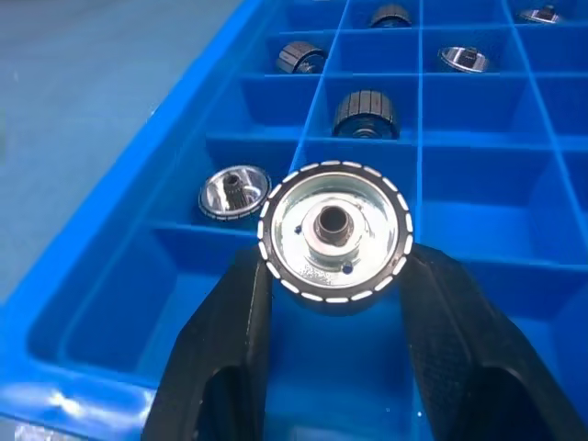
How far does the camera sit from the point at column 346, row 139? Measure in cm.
16.1 centimeters

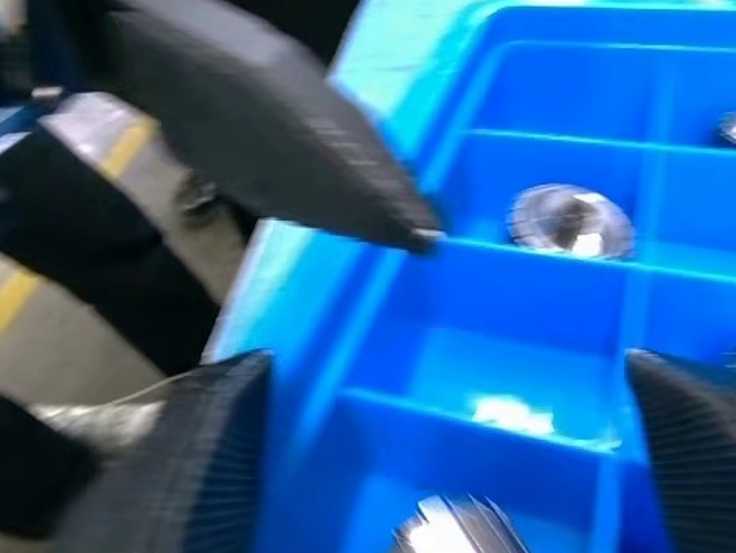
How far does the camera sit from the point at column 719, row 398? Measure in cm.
7.8 centimeters

